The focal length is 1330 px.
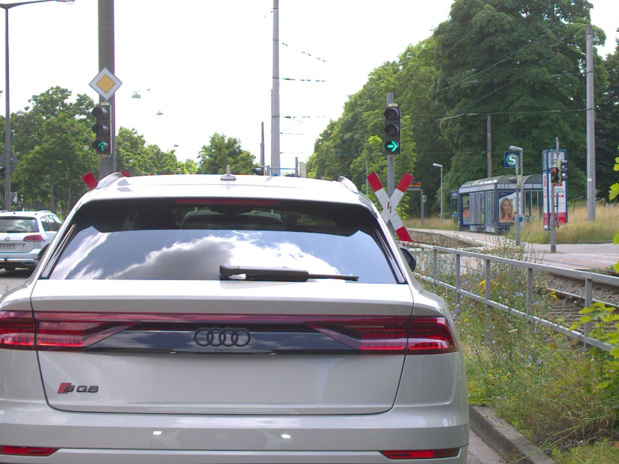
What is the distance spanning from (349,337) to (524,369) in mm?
5060

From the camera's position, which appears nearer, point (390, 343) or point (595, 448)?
point (390, 343)

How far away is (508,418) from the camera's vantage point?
7.93 meters

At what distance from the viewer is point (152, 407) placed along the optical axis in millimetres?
4645

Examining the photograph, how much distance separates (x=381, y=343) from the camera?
493 centimetres

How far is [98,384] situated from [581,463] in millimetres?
3674

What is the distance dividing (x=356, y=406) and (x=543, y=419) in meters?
3.74

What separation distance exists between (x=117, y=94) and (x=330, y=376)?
17943mm

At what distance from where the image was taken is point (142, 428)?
4675mm

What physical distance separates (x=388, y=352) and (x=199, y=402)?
0.71 metres

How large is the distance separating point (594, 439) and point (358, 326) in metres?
3.51

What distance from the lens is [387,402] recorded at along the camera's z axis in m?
4.76

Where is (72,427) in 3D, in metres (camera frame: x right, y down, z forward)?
(-0.83, 0.68, 4.64)

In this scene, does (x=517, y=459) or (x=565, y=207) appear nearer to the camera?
(x=517, y=459)

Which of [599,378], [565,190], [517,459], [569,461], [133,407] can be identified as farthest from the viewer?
[565,190]

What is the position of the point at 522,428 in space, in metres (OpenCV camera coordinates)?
(1.36, 1.24, 8.46)

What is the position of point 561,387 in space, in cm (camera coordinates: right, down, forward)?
(156, 96, 823)

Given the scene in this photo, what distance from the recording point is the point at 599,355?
877cm

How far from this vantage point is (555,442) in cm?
776

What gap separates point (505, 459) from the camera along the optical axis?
820 cm

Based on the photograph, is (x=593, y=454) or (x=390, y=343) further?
(x=593, y=454)

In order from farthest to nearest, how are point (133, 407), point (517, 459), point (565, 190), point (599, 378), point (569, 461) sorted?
1. point (565, 190)
2. point (599, 378)
3. point (517, 459)
4. point (569, 461)
5. point (133, 407)

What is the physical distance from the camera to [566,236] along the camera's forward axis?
2086 inches
